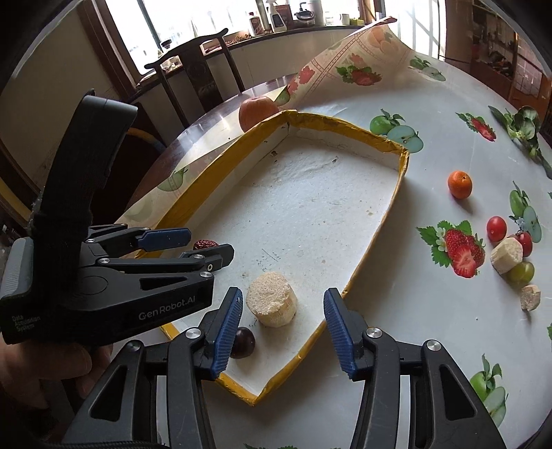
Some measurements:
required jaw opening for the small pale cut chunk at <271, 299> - 35 mm.
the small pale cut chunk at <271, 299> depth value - 155 mm.
